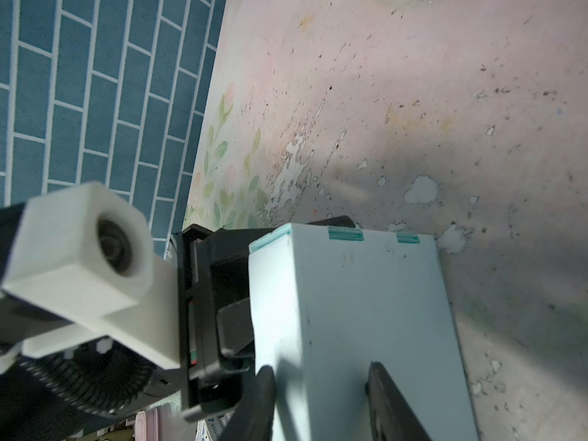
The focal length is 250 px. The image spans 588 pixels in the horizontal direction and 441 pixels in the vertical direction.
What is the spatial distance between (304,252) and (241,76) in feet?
1.27

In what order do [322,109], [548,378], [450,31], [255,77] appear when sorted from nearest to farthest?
[548,378] < [450,31] < [322,109] < [255,77]

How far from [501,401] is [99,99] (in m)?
0.65

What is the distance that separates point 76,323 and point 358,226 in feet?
0.54

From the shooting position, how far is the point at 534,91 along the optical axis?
4.72 inches

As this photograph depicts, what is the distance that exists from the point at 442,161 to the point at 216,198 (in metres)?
0.36

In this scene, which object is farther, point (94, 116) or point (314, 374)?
point (94, 116)

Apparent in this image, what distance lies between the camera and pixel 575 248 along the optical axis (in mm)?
101

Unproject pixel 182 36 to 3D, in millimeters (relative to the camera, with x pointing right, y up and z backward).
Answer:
(-211, 332, -534)

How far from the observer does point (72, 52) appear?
463 mm

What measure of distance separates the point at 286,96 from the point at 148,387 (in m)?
0.28

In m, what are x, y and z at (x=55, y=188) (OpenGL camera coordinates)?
(-0.421, 0.052, -0.503)

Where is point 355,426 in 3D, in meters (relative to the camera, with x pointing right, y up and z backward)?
(0.021, -0.065, -0.082)

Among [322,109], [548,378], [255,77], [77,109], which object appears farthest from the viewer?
[77,109]

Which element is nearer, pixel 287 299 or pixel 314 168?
pixel 287 299

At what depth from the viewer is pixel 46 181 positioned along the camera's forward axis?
0.49m

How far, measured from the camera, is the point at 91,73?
1.582ft

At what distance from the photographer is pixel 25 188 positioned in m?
0.48

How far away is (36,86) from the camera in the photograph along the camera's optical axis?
1.490 ft

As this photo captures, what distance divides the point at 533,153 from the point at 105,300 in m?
0.19

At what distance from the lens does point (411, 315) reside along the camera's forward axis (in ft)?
0.38

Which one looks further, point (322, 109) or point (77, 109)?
point (77, 109)

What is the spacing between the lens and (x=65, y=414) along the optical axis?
135 millimetres
